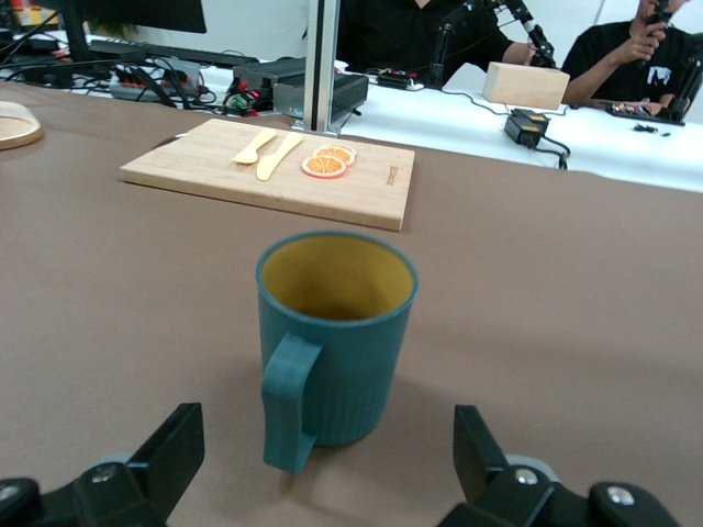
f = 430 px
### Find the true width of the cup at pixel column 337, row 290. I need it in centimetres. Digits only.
6.9

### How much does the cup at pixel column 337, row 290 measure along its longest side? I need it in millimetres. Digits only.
117

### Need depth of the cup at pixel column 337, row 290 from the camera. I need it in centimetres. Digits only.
25.5

